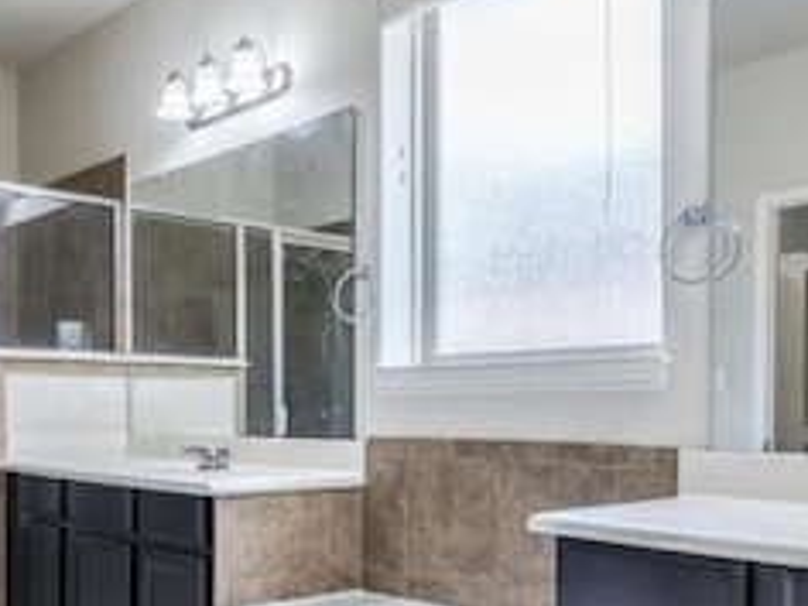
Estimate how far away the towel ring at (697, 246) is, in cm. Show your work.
Endpoints: (660, 246), (745, 246)
Actual span ≈ 17.1 cm
Span in the image = 745 - 660 = 85 px
Focal length ≈ 990 px
Depth = focal length × actual span / span in the image = 990 × 17.1 / 85 = 199.2 cm
